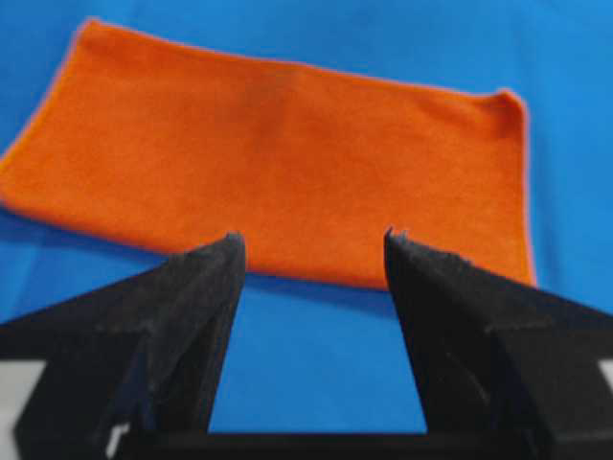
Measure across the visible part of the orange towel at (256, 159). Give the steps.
Real span ~ 30.1 cm
Edges: (32, 121), (524, 206)
Span in the image = sqrt((524 - 32)**2 + (206 - 121)**2) = 499 px
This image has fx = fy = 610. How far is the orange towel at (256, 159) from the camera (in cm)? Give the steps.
Depth = focal length * real span / span in the image = 610 * 30.1 / 499 = 36.8 cm
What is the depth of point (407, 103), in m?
0.393
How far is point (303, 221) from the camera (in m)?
0.338
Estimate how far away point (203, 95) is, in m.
0.393
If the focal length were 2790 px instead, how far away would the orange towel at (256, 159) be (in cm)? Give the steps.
Depth = focal length * real span / span in the image = 2790 * 30.1 / 499 = 168.3 cm
